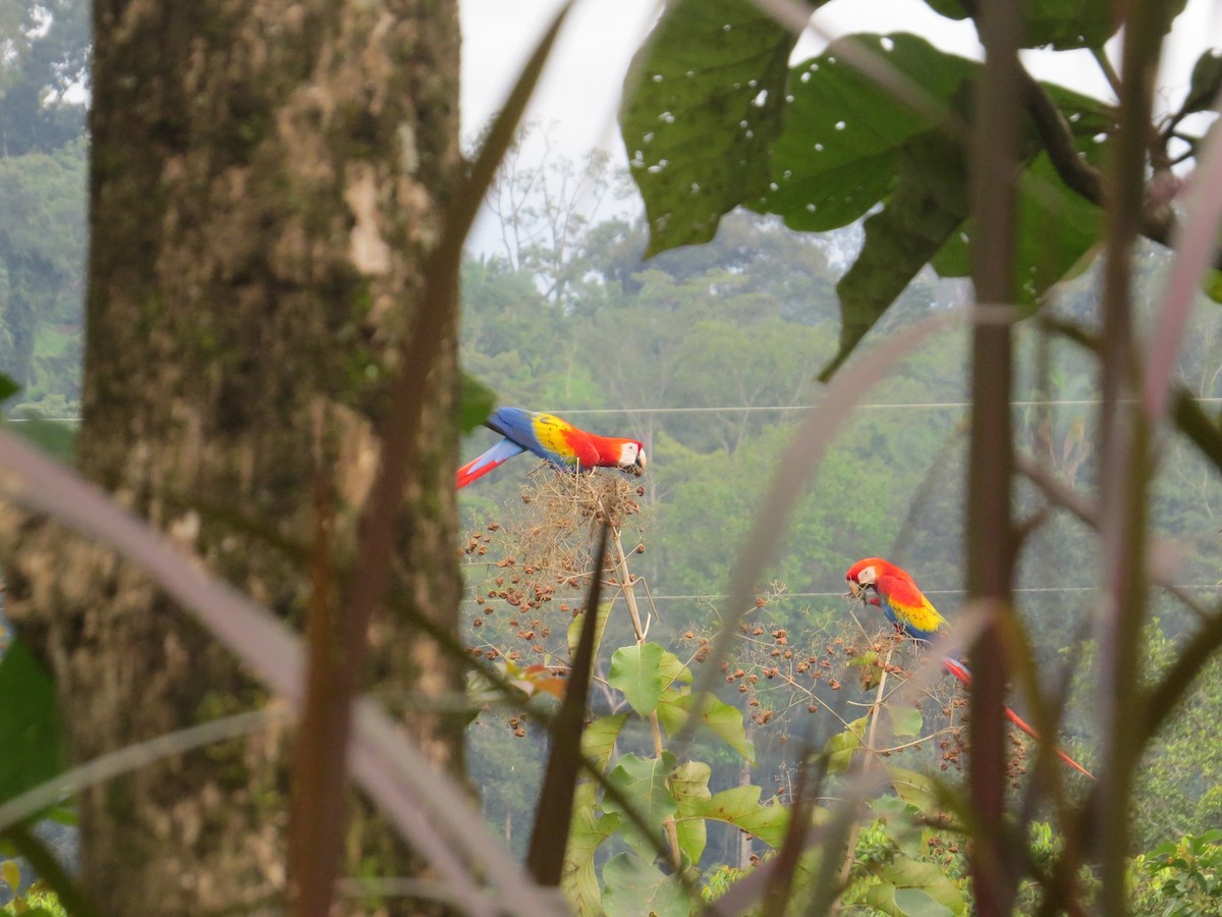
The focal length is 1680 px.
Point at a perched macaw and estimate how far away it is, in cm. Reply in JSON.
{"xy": [918, 622], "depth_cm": 380.5}
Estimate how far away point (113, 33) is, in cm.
115.4
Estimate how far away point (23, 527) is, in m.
1.169
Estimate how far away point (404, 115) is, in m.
1.153
